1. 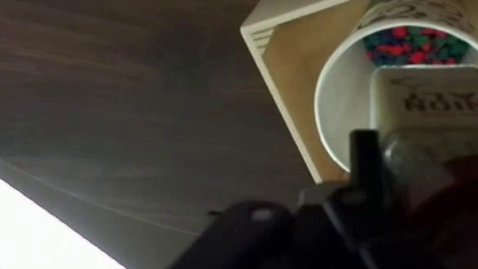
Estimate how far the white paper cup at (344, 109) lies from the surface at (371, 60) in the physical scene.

1.6 in

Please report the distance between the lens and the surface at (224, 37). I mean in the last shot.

15.2 in

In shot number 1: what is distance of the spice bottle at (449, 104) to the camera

6.2 in

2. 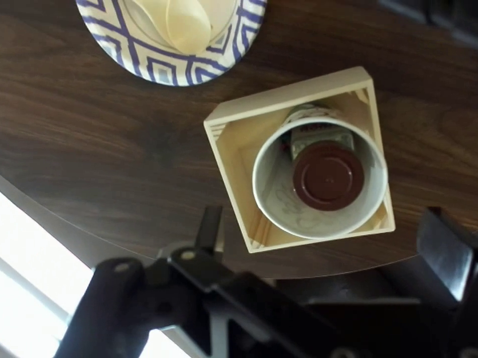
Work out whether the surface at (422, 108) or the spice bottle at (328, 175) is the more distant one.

The surface at (422, 108)

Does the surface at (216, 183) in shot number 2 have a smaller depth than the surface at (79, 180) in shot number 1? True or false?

True

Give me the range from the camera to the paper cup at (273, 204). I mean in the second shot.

10.1 in

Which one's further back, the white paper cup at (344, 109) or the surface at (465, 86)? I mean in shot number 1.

The white paper cup at (344, 109)

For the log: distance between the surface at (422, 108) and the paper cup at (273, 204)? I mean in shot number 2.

6.7 in

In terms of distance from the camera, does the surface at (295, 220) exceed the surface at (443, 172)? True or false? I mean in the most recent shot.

False

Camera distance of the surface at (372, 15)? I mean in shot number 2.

11.5 in

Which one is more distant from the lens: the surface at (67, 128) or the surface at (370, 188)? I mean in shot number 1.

The surface at (67, 128)

